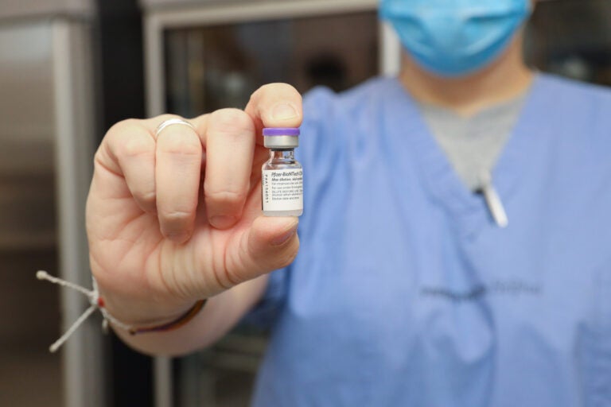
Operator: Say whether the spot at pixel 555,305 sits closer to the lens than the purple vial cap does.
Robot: no
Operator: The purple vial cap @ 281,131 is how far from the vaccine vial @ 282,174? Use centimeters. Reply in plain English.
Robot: Roughly 1.8 centimeters.
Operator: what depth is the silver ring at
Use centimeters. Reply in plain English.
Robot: The depth is 40.6 centimeters.
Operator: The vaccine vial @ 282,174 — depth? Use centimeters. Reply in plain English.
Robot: 39.0 centimeters or so.
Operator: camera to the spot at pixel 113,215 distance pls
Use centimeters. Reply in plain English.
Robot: 42.9 centimeters.
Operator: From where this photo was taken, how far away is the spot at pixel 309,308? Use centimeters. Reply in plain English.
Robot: 60.2 centimeters from the camera.
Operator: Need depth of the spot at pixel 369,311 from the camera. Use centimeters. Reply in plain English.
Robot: The depth is 59.2 centimeters.
